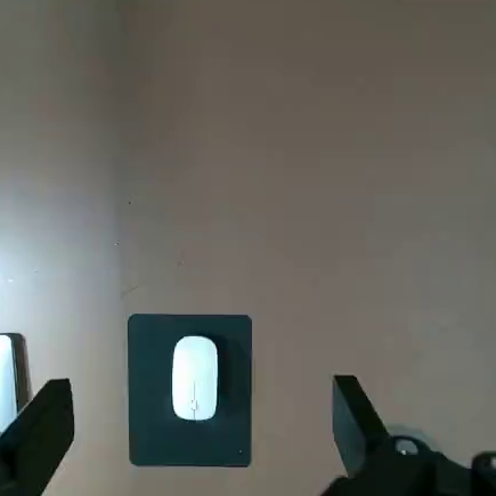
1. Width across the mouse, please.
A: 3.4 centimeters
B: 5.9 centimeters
B
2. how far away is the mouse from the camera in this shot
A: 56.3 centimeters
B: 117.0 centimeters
A
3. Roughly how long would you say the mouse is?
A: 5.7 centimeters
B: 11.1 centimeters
B
